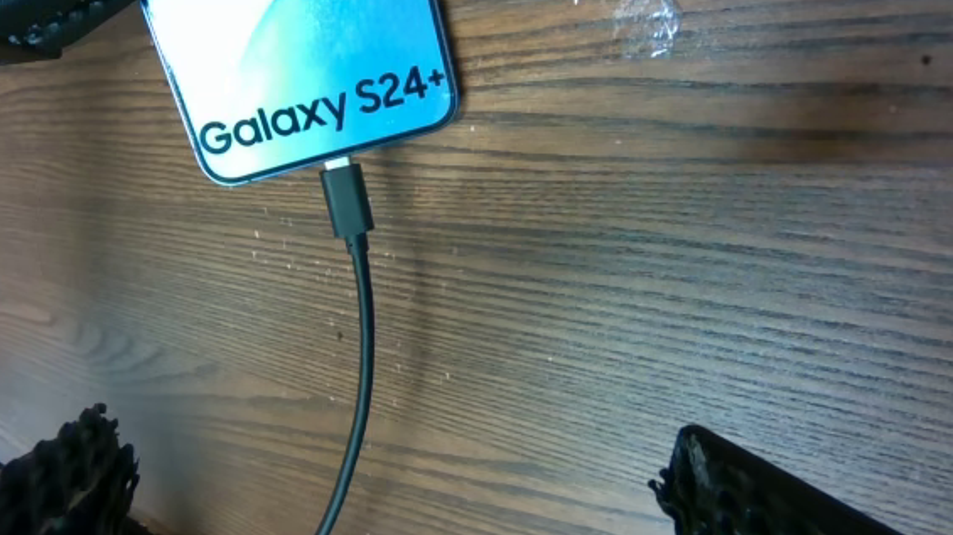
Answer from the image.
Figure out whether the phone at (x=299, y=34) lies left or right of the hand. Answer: Left.
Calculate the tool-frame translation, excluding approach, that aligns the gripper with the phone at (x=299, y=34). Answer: Left 0.030 m, up 0.063 m.
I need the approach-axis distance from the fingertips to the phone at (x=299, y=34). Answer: 0.086 m.
